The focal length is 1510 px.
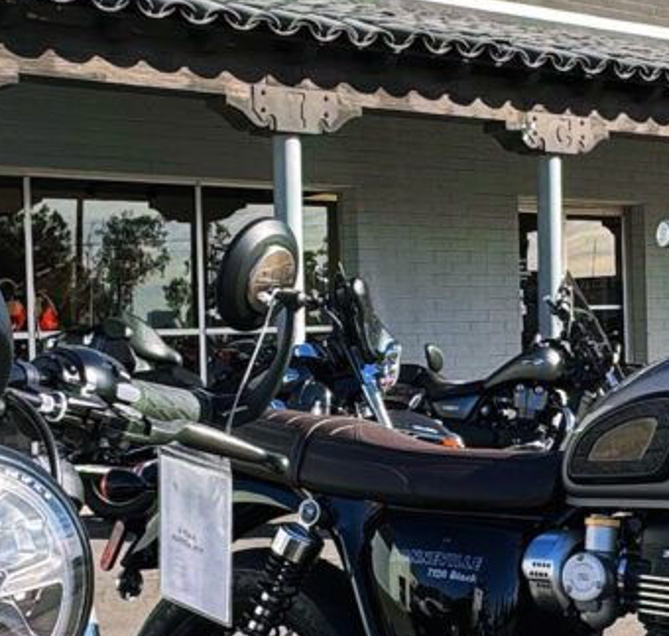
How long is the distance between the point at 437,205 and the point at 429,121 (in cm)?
73

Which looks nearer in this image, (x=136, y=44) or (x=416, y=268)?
(x=136, y=44)

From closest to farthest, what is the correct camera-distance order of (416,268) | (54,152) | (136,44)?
(136,44) → (54,152) → (416,268)

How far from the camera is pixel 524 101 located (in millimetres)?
10778

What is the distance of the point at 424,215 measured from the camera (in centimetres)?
1253

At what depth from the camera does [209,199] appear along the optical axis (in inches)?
450

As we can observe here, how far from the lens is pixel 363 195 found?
477 inches

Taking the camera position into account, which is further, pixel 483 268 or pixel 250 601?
pixel 483 268

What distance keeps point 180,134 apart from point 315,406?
15.7ft

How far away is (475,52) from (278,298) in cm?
751

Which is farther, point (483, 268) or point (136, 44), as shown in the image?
point (483, 268)

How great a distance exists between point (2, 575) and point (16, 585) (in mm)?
19

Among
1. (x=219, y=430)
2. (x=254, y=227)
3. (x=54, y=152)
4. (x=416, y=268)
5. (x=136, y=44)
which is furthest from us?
(x=416, y=268)

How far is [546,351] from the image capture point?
7.96 metres

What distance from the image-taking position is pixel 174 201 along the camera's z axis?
11.2 meters

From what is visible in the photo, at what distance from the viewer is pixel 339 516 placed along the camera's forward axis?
3209mm

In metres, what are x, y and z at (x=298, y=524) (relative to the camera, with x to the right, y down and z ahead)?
(-0.08, 0.44, 3.24)

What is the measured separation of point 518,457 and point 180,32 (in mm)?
6227

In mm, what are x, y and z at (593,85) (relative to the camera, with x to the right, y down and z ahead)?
(1853, -1672, 11085)

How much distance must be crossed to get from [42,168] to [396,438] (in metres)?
7.52

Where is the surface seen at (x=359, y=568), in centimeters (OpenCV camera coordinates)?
(5, 52, 314)

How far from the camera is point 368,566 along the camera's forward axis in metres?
3.13

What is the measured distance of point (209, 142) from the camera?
11.2m
